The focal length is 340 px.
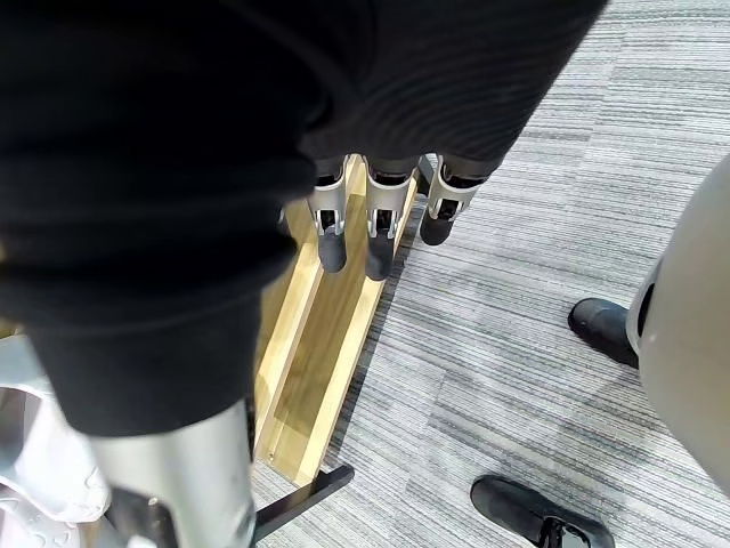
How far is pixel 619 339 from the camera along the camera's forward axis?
17.92 inches

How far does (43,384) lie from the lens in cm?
27.6

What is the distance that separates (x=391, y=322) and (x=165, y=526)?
1.950ft

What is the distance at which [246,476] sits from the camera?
0.068m

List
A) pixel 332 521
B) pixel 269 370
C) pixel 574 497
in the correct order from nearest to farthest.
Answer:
pixel 269 370 < pixel 574 497 < pixel 332 521

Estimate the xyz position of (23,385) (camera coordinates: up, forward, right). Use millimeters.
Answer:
(-79, 271, -266)

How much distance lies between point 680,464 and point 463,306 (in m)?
0.339

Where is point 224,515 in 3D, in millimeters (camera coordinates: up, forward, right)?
(-41, 61, -23)

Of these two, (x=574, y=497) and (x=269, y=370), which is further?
(x=574, y=497)

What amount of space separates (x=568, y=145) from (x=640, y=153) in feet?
0.312

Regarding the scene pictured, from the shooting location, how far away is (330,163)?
94mm

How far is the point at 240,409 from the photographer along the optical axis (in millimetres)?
61

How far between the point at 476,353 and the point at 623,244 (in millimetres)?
261

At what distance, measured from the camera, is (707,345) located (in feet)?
0.458

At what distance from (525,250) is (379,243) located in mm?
461

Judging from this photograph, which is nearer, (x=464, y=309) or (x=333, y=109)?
(x=333, y=109)

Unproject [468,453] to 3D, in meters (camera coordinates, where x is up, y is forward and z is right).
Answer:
(-0.265, 0.545, 0.179)

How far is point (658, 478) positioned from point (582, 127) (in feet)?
1.673

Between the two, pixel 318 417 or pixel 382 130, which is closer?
pixel 382 130

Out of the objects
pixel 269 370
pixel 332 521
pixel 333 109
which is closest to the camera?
pixel 333 109

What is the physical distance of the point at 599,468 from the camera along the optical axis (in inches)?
18.35

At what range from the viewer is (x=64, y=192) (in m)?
0.037

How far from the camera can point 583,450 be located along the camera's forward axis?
1.564ft
